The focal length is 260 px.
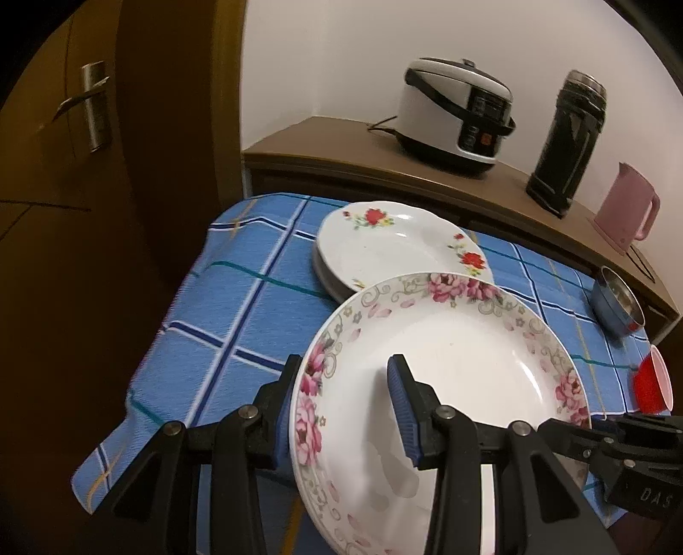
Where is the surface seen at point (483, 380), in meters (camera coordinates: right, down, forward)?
(0.086, 0.054, 0.140)

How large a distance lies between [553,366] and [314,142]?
46.9 cm

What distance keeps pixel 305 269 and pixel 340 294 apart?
56 mm

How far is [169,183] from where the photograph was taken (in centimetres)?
32.6

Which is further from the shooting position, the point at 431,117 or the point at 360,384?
the point at 431,117

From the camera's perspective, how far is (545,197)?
396mm

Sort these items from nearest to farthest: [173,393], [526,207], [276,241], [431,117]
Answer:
1. [173,393]
2. [276,241]
3. [431,117]
4. [526,207]

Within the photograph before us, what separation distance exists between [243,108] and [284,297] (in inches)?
12.20

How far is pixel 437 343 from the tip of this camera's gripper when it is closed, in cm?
6.0

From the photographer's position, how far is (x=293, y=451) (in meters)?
0.08

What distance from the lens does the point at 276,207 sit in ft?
1.04

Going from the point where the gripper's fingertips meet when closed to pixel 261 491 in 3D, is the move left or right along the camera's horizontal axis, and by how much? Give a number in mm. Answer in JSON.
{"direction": "left", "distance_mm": 49}

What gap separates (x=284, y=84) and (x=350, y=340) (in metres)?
0.53

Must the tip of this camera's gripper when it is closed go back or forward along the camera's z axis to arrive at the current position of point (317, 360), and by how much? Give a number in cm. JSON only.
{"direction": "back", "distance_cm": 1.8}

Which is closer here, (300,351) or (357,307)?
(357,307)

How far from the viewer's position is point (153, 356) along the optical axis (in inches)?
6.56

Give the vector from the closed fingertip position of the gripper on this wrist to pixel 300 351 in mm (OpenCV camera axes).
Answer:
(-32, 9, 63)

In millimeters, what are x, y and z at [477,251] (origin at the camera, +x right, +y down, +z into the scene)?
(149, -47, 263)

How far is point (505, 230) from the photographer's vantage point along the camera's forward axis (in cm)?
37.5

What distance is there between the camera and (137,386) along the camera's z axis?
144 mm

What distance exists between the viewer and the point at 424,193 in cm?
36.2

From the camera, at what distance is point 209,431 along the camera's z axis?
7.3cm

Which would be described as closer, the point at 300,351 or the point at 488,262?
the point at 300,351

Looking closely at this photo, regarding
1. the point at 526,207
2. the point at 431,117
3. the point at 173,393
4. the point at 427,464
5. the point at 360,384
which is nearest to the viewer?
the point at 427,464

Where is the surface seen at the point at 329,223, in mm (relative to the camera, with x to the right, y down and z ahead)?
(-14, -71, 255)

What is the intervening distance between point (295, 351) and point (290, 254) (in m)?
0.11

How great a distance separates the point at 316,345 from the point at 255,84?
42.1 centimetres
